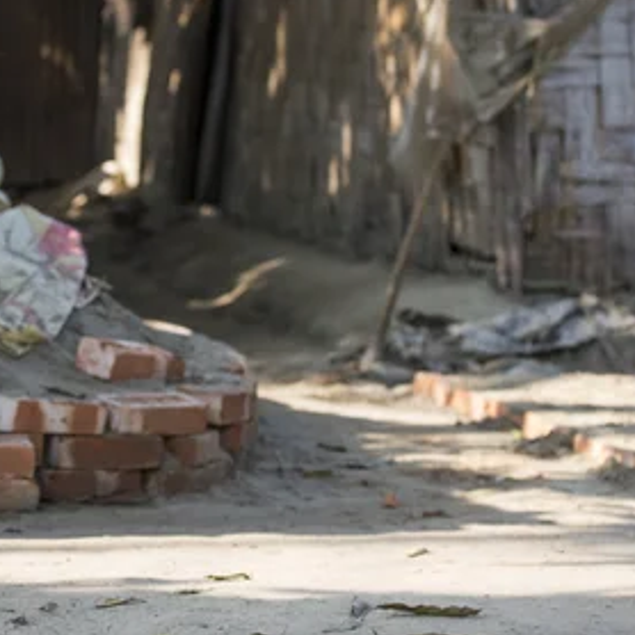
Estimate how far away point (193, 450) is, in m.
6.012
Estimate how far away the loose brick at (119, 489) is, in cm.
583.2
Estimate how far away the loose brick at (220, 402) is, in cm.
625.4
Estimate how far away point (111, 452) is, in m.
5.777
